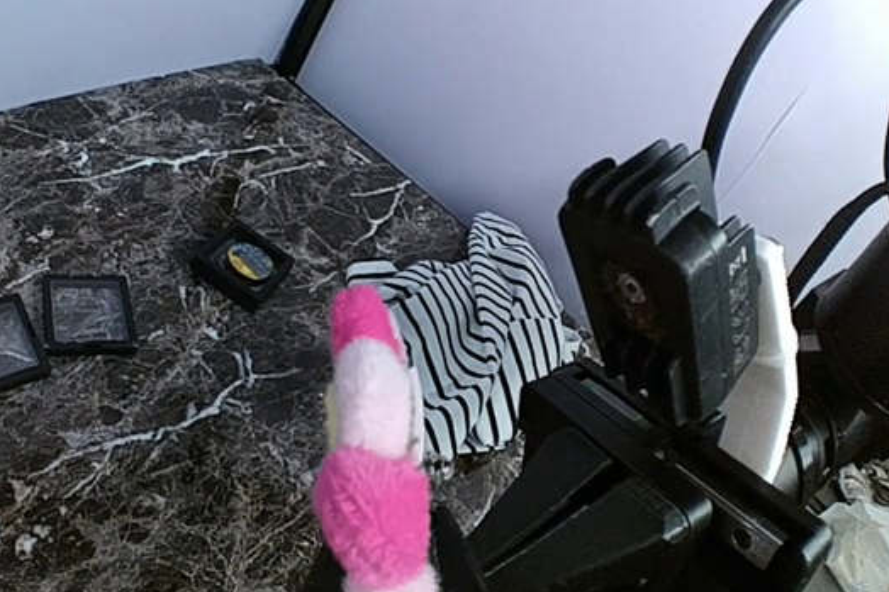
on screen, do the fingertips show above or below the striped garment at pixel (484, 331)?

below

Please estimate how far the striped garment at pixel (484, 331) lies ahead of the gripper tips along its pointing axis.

about 37.2 cm

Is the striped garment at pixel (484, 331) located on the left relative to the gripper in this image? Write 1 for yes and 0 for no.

0

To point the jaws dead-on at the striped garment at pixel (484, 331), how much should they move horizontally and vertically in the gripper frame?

9.9 cm to the right, 20.9 cm down

